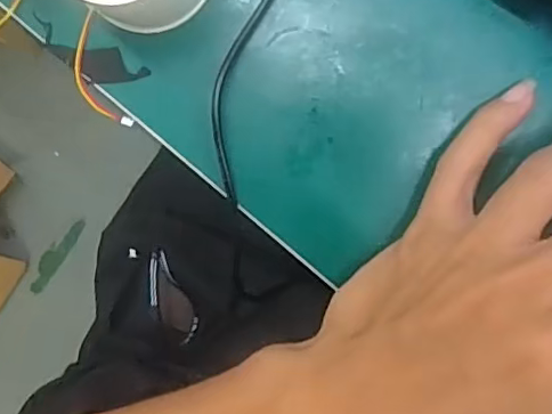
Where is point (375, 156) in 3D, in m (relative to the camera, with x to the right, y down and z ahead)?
(0.038, -0.020, 0.251)

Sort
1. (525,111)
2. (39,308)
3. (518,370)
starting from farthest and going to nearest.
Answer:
1. (39,308)
2. (525,111)
3. (518,370)

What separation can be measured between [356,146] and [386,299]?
5.8cm

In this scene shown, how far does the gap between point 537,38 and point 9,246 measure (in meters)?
0.928

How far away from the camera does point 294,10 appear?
0.247 m

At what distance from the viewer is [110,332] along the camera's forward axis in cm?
44.7

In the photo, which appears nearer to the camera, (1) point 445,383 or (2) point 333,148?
(1) point 445,383

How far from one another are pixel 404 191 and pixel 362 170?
0.057 ft

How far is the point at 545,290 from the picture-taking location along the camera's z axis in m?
0.200

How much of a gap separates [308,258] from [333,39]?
8.6 centimetres

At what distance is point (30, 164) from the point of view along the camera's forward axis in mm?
986

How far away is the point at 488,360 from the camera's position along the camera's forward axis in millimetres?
202

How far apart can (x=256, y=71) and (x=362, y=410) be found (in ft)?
0.420

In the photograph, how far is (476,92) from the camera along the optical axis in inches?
9.57

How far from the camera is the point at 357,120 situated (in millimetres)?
250

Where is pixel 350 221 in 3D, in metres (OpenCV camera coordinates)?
(0.028, 0.005, 0.254)

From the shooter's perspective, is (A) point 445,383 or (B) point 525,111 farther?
(B) point 525,111

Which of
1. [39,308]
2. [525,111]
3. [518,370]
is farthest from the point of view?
[39,308]

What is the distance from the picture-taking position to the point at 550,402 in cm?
19.9

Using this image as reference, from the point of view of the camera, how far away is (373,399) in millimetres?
222

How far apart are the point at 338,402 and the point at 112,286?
0.268 m

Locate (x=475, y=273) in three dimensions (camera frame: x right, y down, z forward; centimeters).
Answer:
(6.2, 2.0, 21.4)

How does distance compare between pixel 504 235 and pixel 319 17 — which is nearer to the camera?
pixel 504 235
